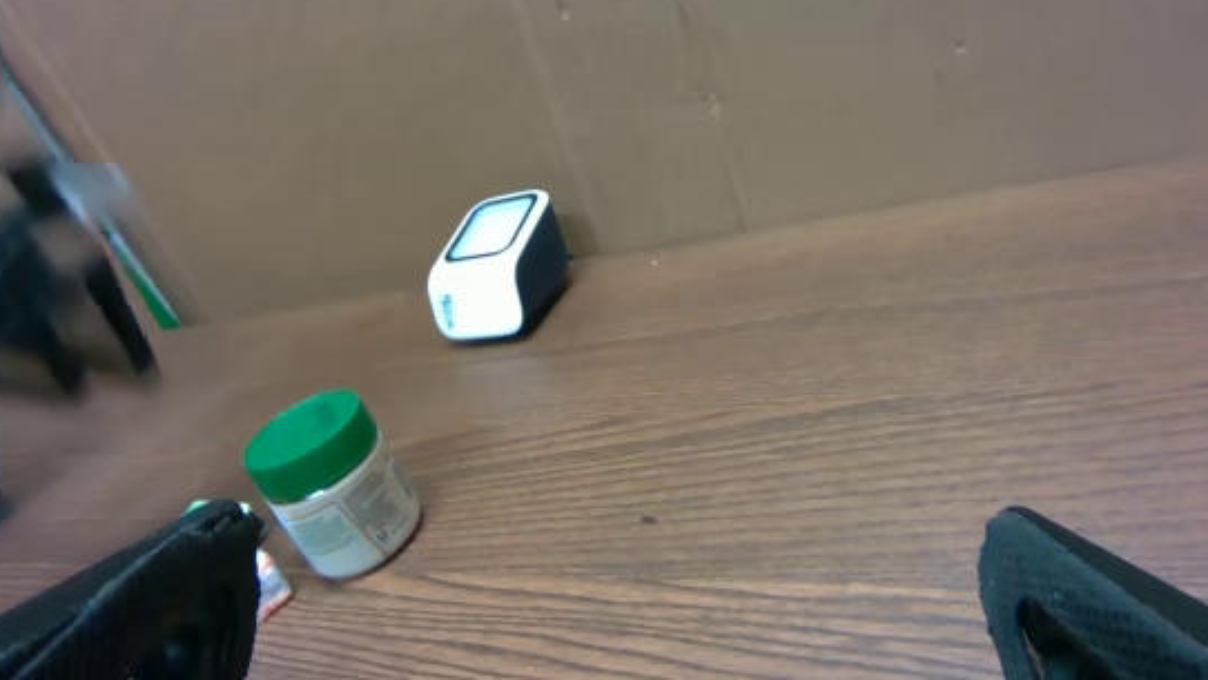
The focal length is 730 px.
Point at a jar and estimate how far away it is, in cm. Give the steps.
Location: (328, 478)
Opposite edges: (288, 408), (381, 563)
Size in pixels = √((381 − 288)² + (563 − 408)²) = 181 px
Physical size ≈ 10.0 cm
Distance from the camera = focal length × physical size ÷ size in pixels = 730 × 10.0 ÷ 181 = 40.3 cm
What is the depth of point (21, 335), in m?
0.335
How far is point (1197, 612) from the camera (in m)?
0.064
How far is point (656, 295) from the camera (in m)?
0.589
